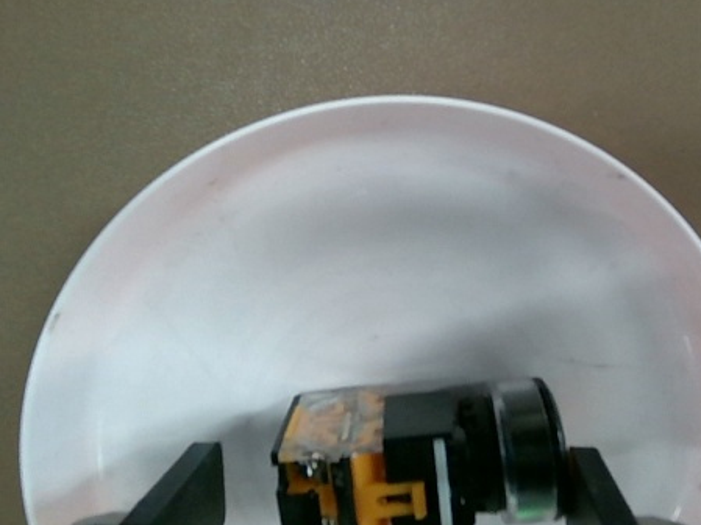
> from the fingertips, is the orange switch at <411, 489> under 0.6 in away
No
